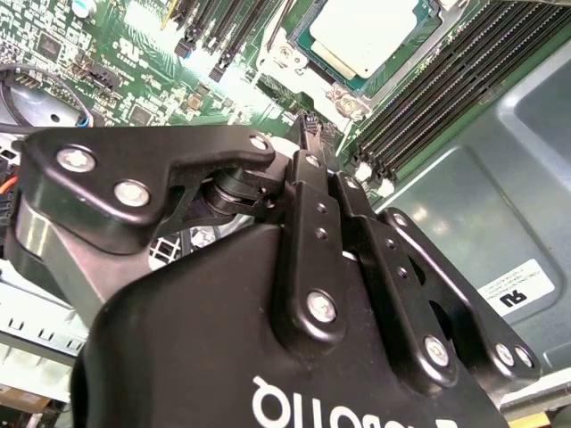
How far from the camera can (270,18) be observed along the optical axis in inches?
7.16

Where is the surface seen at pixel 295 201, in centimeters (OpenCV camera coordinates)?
(0.3, -0.3, 10.0)

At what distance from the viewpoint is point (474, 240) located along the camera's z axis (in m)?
0.173

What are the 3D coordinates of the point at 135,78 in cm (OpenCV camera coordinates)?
(-8.7, -7.9, 20.6)

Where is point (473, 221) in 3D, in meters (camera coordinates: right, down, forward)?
(0.096, 0.005, 0.178)

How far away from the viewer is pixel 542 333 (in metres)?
0.126

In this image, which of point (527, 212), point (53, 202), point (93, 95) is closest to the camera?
point (53, 202)

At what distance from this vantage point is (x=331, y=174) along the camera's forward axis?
0.463 feet

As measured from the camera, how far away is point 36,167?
0.219ft

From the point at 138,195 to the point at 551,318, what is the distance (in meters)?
0.145

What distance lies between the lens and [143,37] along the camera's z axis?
191 mm

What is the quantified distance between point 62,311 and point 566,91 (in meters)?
0.308

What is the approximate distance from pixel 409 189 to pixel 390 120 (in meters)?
0.049

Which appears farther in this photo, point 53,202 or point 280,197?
point 280,197

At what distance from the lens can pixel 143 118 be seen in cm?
22.1

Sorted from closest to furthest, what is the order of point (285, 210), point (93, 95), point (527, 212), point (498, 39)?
point (285, 210) < point (527, 212) < point (498, 39) < point (93, 95)

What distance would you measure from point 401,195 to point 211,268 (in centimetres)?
19.2

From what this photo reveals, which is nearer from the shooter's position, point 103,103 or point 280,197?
point 280,197

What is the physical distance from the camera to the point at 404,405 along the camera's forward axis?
0.069 metres

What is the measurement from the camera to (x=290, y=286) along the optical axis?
0.070 meters

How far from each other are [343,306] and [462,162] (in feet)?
0.551

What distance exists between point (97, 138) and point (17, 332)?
8.93 inches

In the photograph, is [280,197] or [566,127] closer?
[280,197]
